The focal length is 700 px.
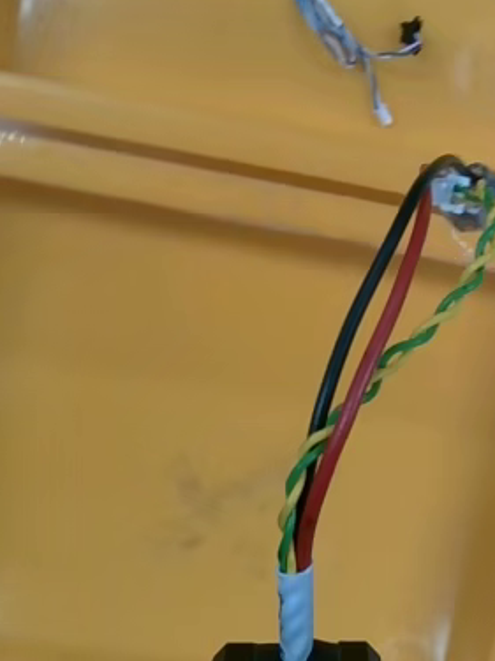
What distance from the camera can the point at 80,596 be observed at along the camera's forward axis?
352 mm

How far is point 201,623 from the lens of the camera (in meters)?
0.353

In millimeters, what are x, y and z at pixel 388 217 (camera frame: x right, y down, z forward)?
(51, -41, 247)

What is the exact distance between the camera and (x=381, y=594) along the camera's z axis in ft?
1.139

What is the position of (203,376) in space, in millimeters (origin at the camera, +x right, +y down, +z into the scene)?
(-20, 21, 327)

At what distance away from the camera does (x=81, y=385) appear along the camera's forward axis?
1.083 feet

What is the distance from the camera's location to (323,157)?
0.802ft

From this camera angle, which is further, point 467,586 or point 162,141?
point 467,586

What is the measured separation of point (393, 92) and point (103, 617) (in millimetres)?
288

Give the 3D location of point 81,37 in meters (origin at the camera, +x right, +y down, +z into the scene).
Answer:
(-0.070, -0.125, 0.300)

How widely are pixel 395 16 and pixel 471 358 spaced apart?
0.514 feet

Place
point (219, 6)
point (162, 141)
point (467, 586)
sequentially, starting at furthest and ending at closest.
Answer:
point (467, 586), point (219, 6), point (162, 141)

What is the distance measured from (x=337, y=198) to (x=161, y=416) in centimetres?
14.2

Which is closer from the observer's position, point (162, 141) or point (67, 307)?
point (162, 141)

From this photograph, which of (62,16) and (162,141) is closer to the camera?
(162,141)

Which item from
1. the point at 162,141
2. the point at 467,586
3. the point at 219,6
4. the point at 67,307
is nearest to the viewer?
the point at 162,141

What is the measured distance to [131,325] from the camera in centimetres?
32.4

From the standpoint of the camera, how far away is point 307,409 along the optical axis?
1.080 feet

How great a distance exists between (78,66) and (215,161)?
0.098 m

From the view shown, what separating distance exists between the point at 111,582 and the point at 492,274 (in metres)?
0.237

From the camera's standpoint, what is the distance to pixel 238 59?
0.298 metres

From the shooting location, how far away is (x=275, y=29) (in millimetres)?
295
